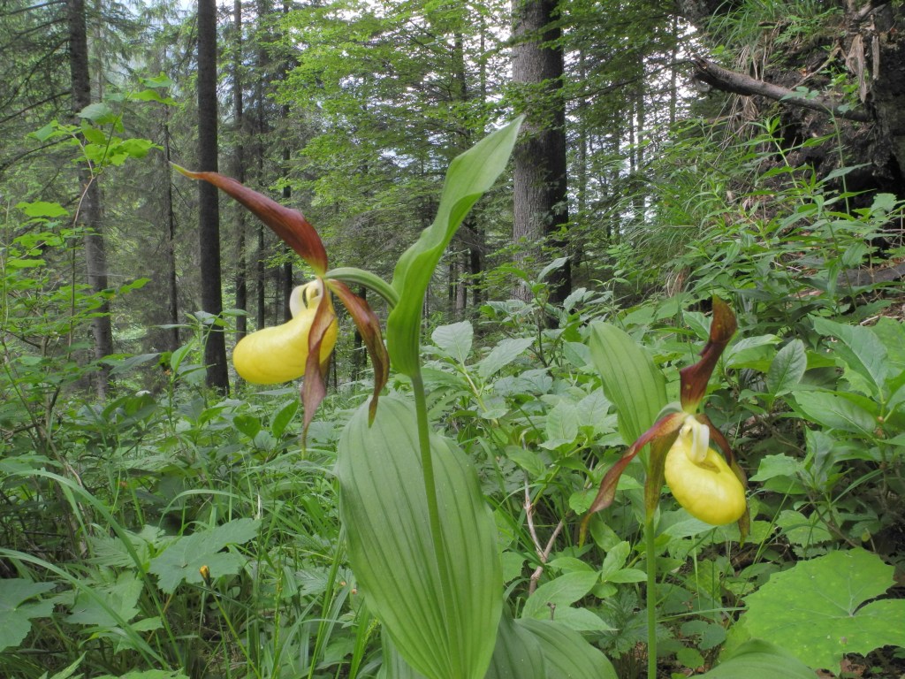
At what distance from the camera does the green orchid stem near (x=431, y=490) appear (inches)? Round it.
7 in
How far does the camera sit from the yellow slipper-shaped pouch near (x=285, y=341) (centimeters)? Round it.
20 cm
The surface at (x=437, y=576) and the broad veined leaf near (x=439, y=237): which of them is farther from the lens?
the surface at (x=437, y=576)
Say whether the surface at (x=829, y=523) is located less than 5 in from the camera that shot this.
no
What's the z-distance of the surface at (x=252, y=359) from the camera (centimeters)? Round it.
19 cm
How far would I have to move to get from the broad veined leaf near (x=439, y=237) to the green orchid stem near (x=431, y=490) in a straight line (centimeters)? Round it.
8 cm
